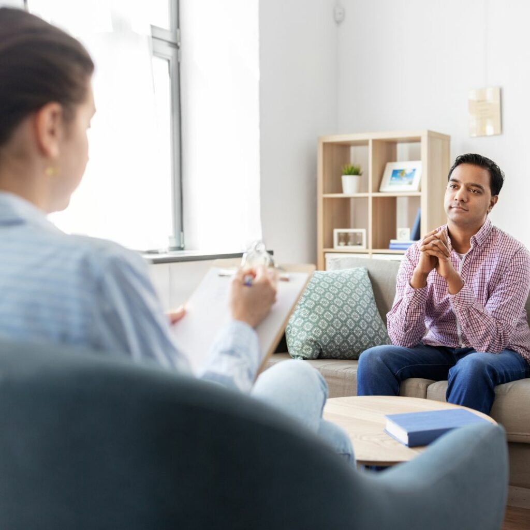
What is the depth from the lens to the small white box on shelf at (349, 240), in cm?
475.0
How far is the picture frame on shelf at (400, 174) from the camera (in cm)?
458.6
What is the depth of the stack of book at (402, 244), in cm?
452.7
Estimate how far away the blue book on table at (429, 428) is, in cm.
176.3
